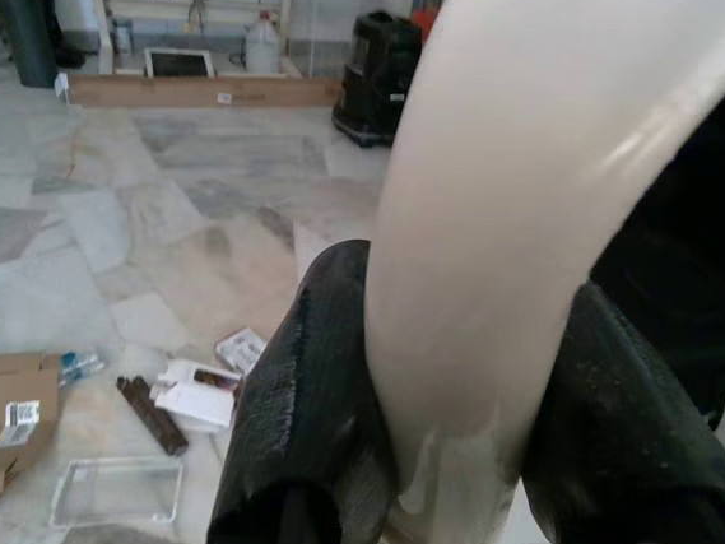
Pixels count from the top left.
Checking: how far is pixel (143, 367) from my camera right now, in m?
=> Around 1.007 metres
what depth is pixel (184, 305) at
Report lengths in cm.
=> Around 115.1 centimetres
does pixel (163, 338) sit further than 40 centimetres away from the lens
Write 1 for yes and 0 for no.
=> 1
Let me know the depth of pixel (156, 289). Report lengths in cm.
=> Around 117.8 centimetres
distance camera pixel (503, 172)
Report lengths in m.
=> Around 0.073 metres
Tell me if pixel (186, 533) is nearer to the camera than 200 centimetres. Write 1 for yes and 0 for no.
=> 1
